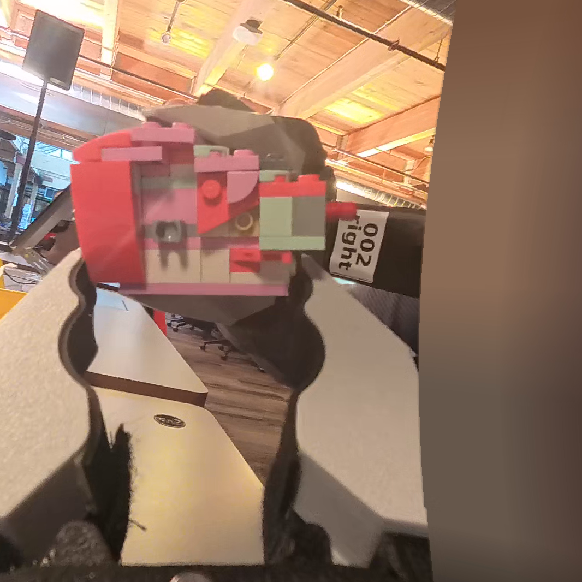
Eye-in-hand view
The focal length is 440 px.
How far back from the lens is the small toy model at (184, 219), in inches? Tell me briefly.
The small toy model at (184, 219) has a depth from the camera of 4.6 in.

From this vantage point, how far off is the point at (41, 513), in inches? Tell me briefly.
The camera is separated from the point at (41, 513) by 2.3 in.

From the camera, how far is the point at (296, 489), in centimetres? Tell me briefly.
Relative to the camera, the point at (296, 489) sits at a depth of 7.5 cm.

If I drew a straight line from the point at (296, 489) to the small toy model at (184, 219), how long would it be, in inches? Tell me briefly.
Going straight from the point at (296, 489) to the small toy model at (184, 219) covers 2.9 in.

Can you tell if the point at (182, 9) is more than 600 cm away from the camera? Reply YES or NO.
NO

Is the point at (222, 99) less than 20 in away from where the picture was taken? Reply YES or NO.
YES

